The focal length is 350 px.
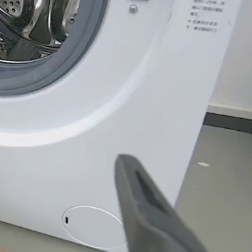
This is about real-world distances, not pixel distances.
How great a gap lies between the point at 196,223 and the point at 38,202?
1.140 feet

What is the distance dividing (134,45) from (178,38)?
5.5 cm

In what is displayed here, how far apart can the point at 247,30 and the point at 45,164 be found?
595 mm

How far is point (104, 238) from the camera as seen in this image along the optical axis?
61.4cm

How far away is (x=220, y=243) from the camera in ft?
2.416

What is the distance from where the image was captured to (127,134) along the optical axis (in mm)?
476

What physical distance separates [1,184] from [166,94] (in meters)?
0.333

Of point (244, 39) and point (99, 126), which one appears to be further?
point (244, 39)

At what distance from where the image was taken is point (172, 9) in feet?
1.247

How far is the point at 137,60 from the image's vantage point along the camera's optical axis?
0.435 m

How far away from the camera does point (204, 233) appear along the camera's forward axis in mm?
752

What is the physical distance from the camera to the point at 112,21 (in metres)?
0.415

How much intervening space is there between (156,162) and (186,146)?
48mm

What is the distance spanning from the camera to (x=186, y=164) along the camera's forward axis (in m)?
0.490

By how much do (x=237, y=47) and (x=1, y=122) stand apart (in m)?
0.619

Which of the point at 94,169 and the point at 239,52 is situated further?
the point at 239,52

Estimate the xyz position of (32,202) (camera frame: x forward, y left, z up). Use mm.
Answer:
(596, 162, -135)

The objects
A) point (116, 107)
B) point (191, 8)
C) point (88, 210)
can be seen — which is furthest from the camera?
point (88, 210)

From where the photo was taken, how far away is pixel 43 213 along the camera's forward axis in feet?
1.992

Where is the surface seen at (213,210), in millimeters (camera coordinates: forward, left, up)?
(808, -183, -182)

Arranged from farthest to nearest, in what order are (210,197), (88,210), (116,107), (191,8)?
(210,197) → (88,210) → (116,107) → (191,8)

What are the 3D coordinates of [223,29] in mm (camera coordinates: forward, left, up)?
(384, -93, 95)

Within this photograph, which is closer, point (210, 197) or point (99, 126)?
point (99, 126)
